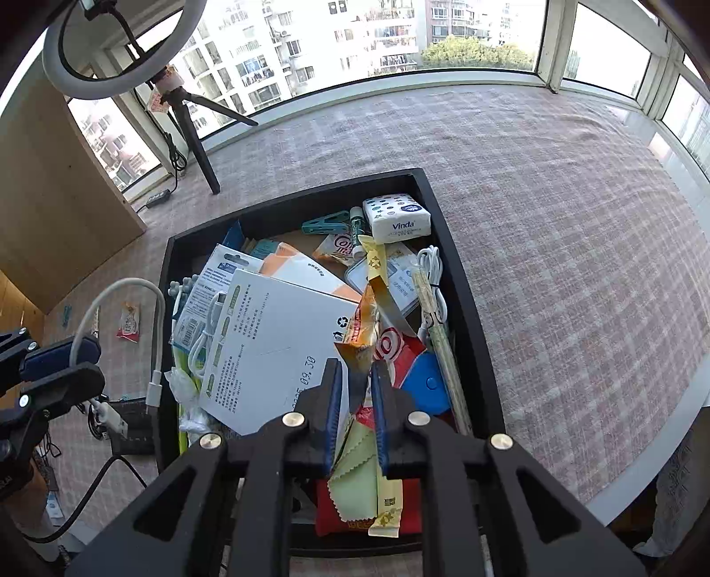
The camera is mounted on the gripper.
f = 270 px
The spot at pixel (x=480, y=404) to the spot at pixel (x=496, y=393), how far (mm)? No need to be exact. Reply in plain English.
15 mm or so.
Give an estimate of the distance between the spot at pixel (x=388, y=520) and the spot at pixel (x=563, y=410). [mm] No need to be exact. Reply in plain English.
Around 195 mm.
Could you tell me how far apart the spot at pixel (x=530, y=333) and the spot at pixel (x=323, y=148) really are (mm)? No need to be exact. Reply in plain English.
Best guess: 373 mm.
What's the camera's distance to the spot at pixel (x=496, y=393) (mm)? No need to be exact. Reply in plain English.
174 mm or so.
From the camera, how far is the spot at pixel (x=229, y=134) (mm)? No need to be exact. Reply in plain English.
I'd say 418 mm.
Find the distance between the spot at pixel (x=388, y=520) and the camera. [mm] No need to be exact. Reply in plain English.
I'd say 141 mm.
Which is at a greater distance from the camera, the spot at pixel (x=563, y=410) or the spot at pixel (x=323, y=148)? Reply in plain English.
Looks like the spot at pixel (x=323, y=148).
